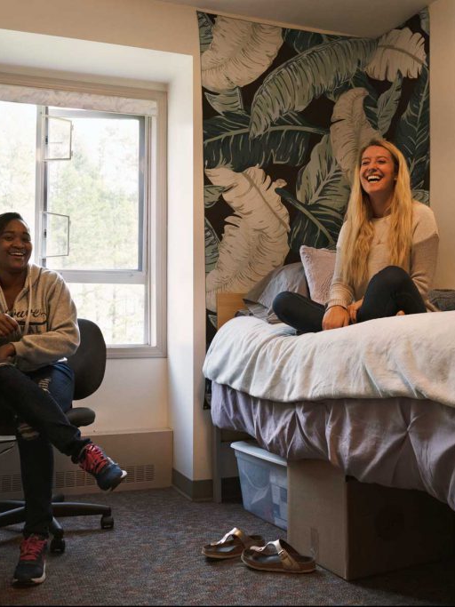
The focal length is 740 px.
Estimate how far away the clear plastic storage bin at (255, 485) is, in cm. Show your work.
Endpoints: (234, 442), (286, 530)
True size ≈ 38.7 cm
Apparent size = sqrt((286 - 234)^2 + (530 - 442)^2) = 102 px
Depth = focal length * true size / apparent size = 740 * 38.7 / 102 = 280.8 cm
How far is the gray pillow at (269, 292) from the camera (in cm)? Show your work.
Endpoints: (245, 314), (302, 265)
True size ≈ 32.2 cm
Apparent size = sqrt((302 - 245)^2 + (314 - 265)^2) = 75 px
Depth = focal length * true size / apparent size = 740 * 32.2 / 75 = 317.7 cm
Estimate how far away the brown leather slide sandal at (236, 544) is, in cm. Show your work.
Endpoints: (208, 560), (258, 534)
True size ≈ 18.1 cm
Apparent size = sqrt((258 - 208)^2 + (560 - 534)^2) = 56 px
Depth = focal length * true size / apparent size = 740 * 18.1 / 56 = 239.2 cm
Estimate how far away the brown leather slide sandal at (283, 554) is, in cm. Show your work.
Endpoints: (240, 557), (315, 561)
True size ≈ 22.4 cm
Apparent size = sqrt((315 - 240)^2 + (561 - 557)^2) = 75 px
Depth = focal length * true size / apparent size = 740 * 22.4 / 75 = 221.0 cm
